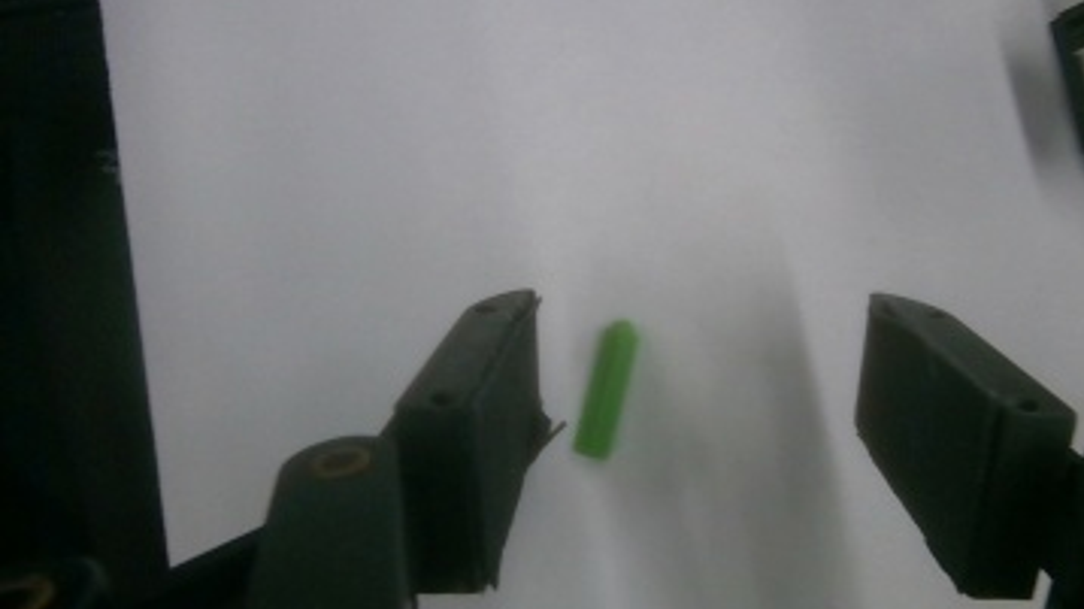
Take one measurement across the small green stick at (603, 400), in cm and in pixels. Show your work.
Real size ≈ 2.6 cm
Endpoints: (590, 454), (624, 319)
Size in pixels = √((624 − 590)² + (454 − 319)²) = 139 px
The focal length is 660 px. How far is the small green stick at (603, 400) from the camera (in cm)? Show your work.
Depth = focal length × real size / size in pixels = 660 × 2.6 / 139 = 12.3 cm
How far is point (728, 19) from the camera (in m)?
0.131
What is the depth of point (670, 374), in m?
0.125
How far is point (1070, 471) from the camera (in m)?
0.069
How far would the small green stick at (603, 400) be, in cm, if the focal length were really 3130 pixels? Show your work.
Depth = focal length × real size / size in pixels = 3130 × 2.6 / 139 = 58.5 cm
